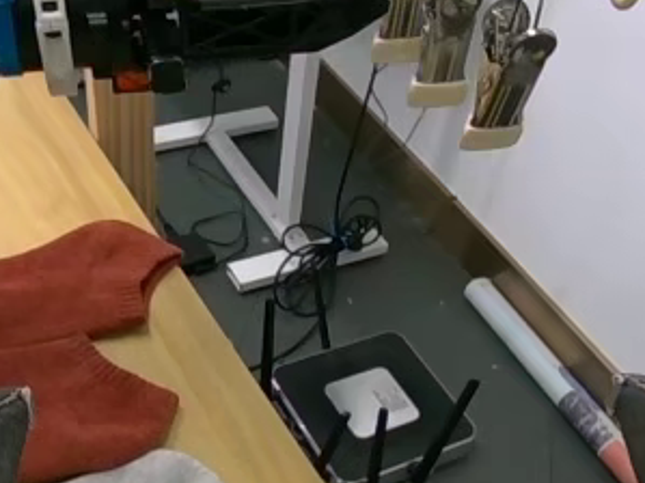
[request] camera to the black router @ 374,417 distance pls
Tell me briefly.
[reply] The z-distance from the camera to the black router @ 374,417 is 1191 millimetres.
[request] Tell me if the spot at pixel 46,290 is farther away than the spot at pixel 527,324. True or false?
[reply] false
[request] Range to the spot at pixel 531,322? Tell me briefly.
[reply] From where the picture was taken, the spot at pixel 531,322 is about 1402 millimetres away.
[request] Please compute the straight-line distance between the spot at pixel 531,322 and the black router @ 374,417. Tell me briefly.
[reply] Between the spot at pixel 531,322 and the black router @ 374,417, the distance is 360 millimetres.
